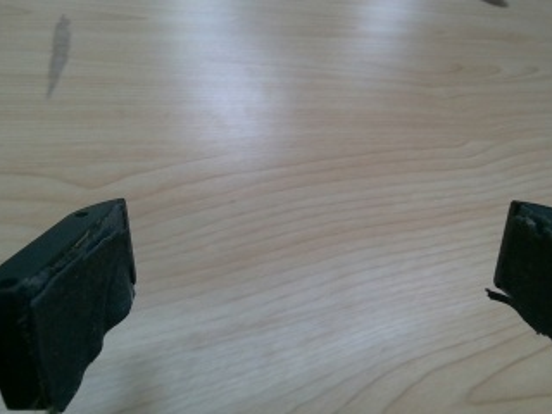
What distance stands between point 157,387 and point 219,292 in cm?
3.8

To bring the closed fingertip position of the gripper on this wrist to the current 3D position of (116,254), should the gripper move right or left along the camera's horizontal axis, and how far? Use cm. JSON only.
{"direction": "left", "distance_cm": 4.5}

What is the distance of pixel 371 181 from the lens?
0.648 ft

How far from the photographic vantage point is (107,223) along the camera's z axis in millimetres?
79

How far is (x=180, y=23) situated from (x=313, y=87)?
10.8 cm

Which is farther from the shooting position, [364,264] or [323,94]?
[323,94]

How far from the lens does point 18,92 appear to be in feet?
0.62

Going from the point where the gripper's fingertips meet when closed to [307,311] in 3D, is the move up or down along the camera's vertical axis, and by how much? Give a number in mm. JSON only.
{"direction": "down", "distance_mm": 32}

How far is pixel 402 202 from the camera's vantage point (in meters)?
0.19

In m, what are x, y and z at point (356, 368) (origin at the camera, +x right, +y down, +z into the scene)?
(0.028, 0.057, 0.132)

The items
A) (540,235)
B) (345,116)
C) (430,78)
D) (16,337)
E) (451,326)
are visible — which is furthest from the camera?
(430,78)

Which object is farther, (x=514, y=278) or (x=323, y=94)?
(x=323, y=94)

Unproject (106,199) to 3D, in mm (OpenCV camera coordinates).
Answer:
(-71, -3, 157)

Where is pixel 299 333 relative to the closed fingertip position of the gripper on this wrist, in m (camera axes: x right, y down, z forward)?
(-0.001, 0.038, 0.022)

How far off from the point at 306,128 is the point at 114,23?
15.1 cm

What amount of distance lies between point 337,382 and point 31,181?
5.67 inches

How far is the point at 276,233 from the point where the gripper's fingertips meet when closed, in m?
0.05

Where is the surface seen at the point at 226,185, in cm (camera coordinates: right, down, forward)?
(-2.3, -1.0, 17.5)

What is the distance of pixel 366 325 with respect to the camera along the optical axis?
0.14 metres

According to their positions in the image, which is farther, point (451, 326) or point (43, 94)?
point (43, 94)

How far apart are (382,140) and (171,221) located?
0.13 m

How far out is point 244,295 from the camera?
14.1cm

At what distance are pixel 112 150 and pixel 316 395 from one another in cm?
13.7

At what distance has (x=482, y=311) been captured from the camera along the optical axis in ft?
0.52

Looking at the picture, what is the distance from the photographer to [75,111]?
187mm

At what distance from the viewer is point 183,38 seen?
253 millimetres

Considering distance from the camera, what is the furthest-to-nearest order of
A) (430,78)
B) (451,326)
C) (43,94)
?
(430,78)
(43,94)
(451,326)
